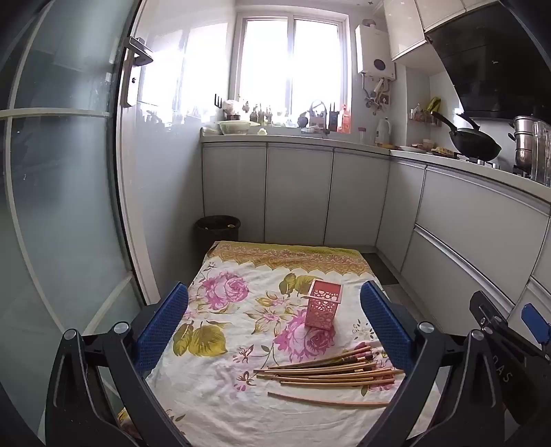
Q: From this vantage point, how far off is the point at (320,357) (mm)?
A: It's about 395 millimeters away.
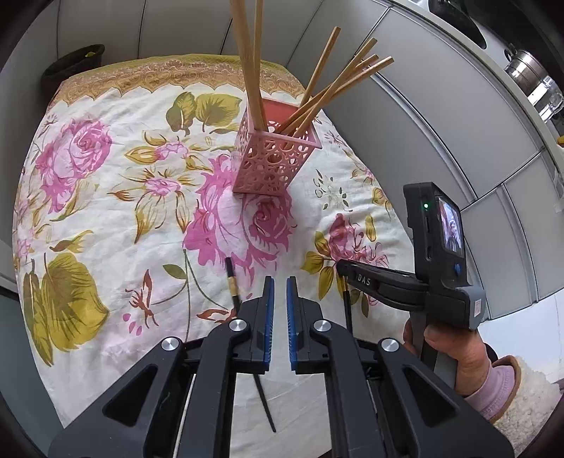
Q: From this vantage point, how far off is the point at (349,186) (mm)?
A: It's about 355 millimeters away.
